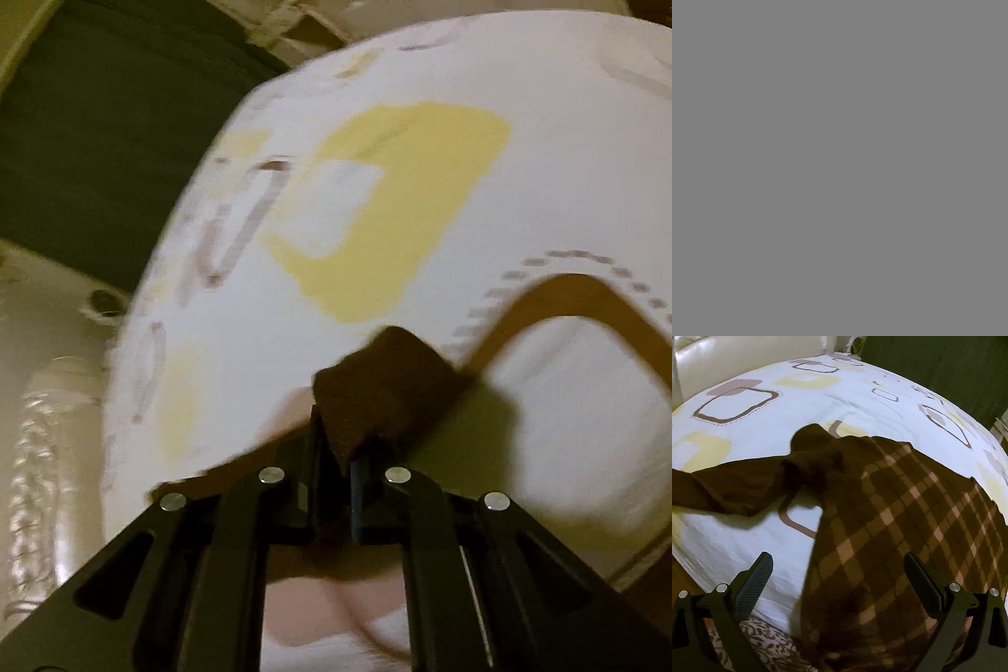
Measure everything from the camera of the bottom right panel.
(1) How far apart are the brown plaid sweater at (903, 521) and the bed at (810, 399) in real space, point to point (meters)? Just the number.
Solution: 0.379
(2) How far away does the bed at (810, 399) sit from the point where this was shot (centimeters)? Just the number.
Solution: 36.5
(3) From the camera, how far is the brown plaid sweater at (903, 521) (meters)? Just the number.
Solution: 0.196
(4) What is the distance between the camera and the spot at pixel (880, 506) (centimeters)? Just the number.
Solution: 20.3
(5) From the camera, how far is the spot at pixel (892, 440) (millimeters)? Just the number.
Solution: 300
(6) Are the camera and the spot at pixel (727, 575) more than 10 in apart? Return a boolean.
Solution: False
